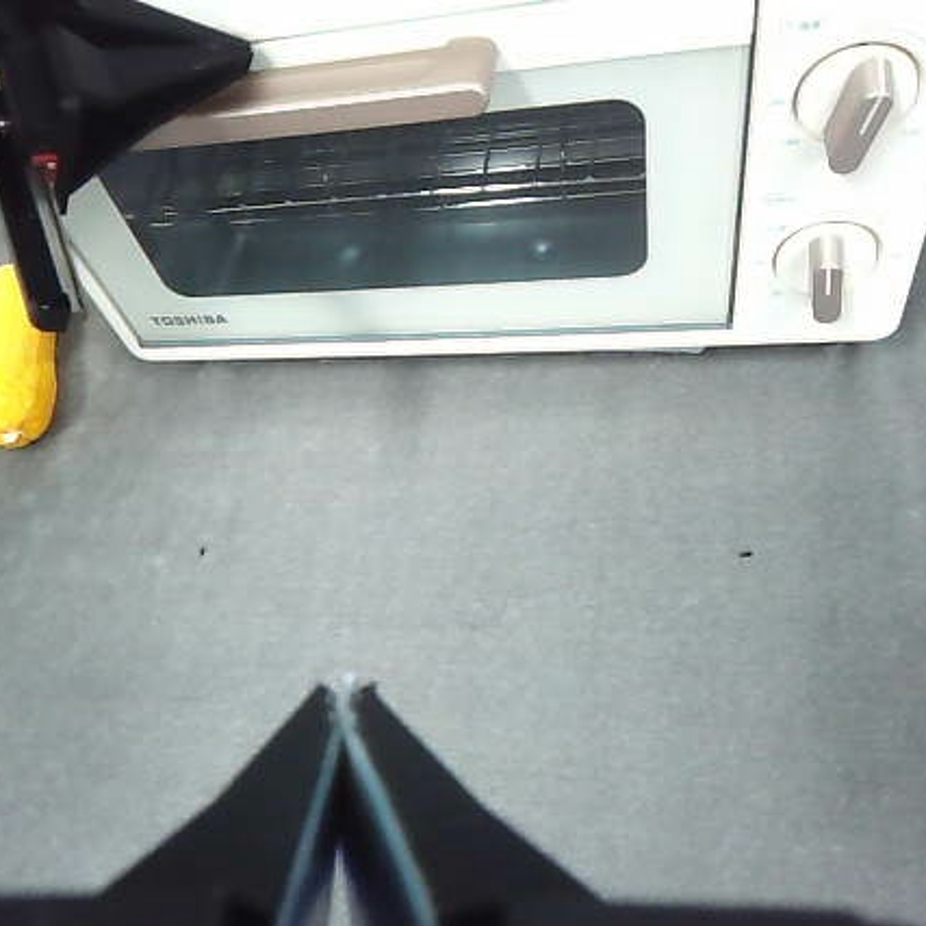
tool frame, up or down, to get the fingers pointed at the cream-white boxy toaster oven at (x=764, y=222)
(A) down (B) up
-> B
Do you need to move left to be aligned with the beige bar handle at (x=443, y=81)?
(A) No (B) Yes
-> A
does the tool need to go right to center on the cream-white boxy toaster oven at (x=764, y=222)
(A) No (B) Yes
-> B
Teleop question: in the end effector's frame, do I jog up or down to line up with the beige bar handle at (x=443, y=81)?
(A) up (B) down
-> A
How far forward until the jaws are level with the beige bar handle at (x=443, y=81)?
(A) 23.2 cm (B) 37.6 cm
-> A
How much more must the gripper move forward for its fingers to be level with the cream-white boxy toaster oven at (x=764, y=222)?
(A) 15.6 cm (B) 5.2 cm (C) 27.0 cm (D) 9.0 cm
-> C
